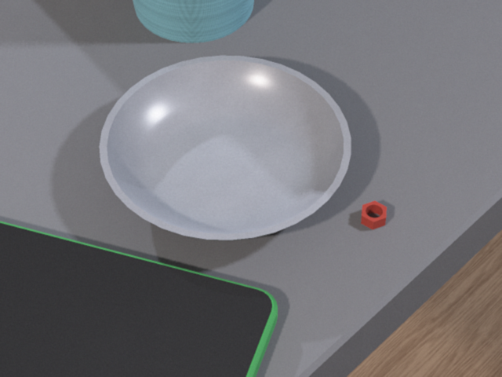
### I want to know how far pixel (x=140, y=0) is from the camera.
602 mm

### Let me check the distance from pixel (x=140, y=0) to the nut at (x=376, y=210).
148 mm

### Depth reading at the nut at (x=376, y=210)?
542 mm

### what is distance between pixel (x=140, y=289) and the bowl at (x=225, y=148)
82 mm

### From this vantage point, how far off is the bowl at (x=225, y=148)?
561 mm

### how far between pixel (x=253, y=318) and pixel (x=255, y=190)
66 mm

